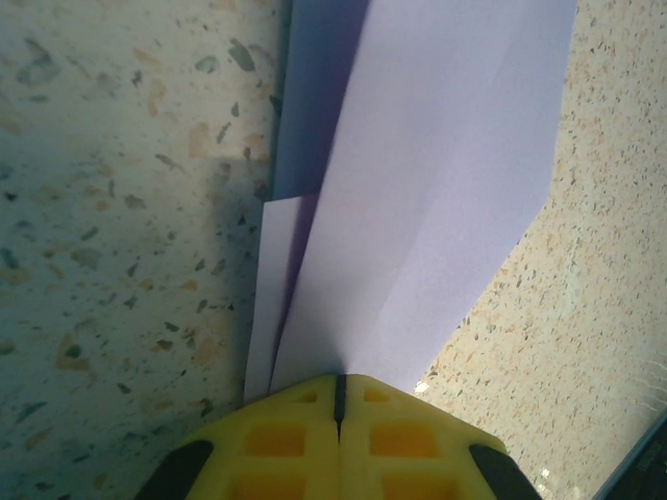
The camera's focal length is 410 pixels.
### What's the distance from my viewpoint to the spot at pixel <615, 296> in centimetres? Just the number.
20.5

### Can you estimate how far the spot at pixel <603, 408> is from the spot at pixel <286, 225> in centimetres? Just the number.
26.3

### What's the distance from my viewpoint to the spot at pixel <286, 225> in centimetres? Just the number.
7.4

